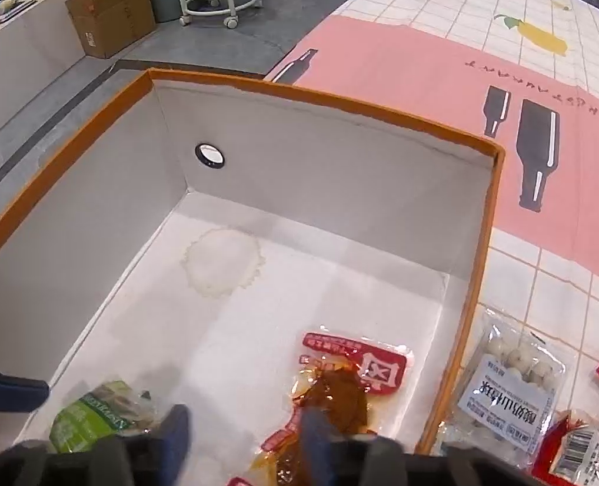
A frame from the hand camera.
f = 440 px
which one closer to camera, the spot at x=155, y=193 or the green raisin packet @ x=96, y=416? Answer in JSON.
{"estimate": "green raisin packet @ x=96, y=416"}
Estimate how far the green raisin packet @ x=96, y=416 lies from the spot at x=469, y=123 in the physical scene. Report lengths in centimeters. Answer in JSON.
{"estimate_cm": 38.6}
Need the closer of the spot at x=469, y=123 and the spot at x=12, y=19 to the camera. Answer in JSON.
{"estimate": "spot at x=469, y=123"}
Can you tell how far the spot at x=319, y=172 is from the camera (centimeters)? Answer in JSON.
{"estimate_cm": 26.6}
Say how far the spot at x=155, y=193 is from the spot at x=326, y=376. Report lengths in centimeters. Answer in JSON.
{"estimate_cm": 17.3}
